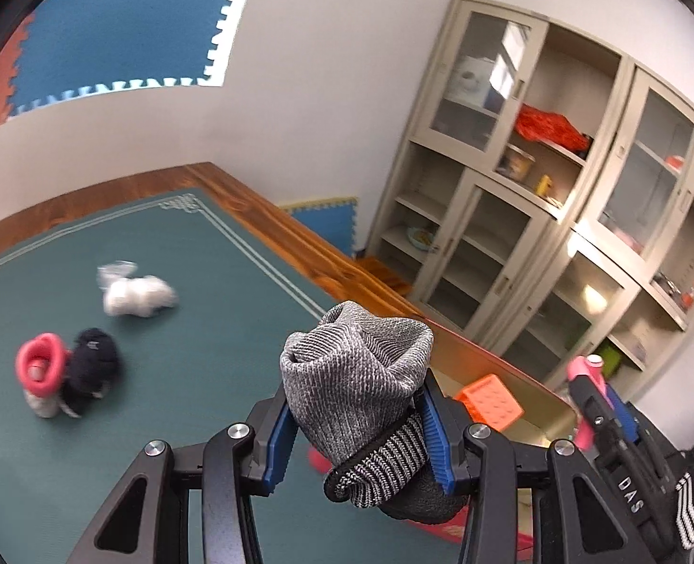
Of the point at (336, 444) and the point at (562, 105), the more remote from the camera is the point at (562, 105).
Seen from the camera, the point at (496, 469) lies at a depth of 2.1 inches.
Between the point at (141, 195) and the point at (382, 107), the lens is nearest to the point at (141, 195).
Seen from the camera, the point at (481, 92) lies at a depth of 41.2 inches.
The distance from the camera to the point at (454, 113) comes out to 44.7 inches.
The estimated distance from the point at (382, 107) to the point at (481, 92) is 19.2 inches.
